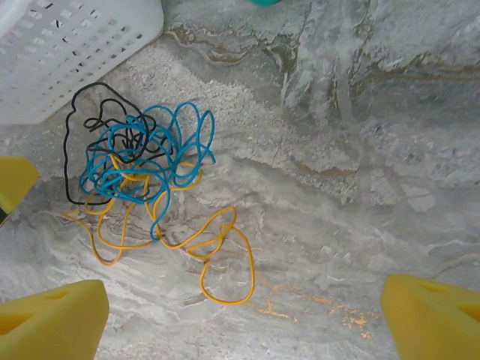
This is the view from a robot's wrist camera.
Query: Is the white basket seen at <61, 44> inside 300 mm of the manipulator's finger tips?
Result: yes
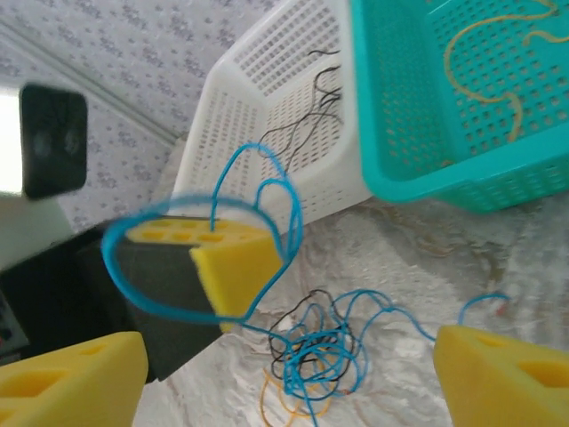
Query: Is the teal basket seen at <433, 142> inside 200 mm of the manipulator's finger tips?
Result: no
